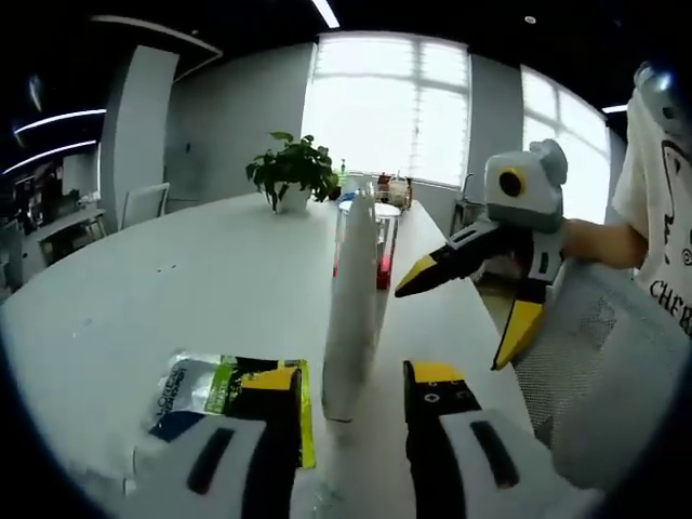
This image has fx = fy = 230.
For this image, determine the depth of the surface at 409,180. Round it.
The surface at 409,180 sits 1.26 m from the camera.

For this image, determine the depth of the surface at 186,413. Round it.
The surface at 186,413 sits 0.13 m from the camera.

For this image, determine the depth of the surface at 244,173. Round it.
The surface at 244,173 sits 2.38 m from the camera.

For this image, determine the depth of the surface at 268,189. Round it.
The surface at 268,189 sits 0.81 m from the camera.

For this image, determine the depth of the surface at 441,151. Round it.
The surface at 441,151 sits 2.07 m from the camera.

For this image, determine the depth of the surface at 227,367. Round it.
The surface at 227,367 sits 0.19 m from the camera.

